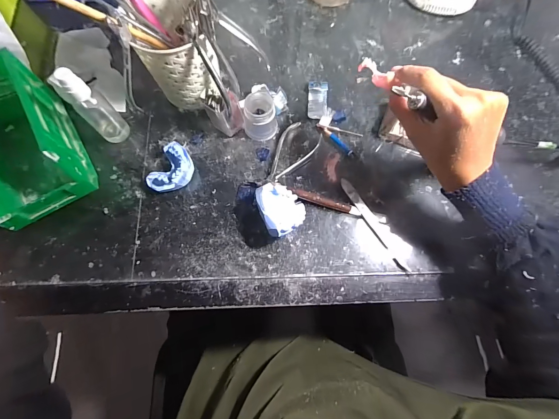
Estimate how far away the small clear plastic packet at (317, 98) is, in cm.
40.9
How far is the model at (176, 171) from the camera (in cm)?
36.3
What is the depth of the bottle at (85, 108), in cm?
34.4
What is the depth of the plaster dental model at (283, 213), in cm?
34.3
